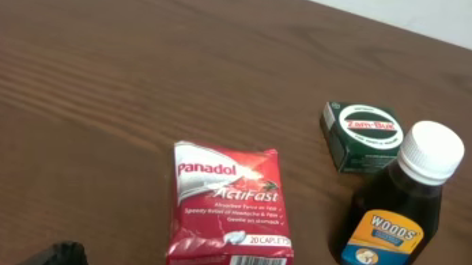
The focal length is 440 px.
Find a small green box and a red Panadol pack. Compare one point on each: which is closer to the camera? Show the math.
Small green box: at (362, 131), depth ≈ 35.9 cm
Red Panadol pack: at (229, 248), depth ≈ 23.8 cm
Depths: 23.8 < 35.9
Closer: red Panadol pack
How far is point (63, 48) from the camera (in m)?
0.398
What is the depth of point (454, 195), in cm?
36.9
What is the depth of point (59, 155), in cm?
30.1
